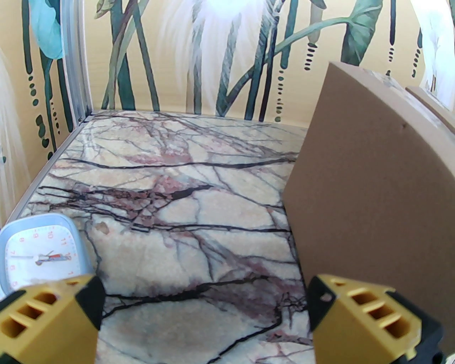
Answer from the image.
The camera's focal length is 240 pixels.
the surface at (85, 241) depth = 0.207 m
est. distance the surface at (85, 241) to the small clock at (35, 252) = 0.060 m
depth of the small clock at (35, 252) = 0.153 m
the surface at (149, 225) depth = 0.232 m
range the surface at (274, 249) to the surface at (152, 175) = 0.166 m
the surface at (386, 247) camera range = 0.098 m
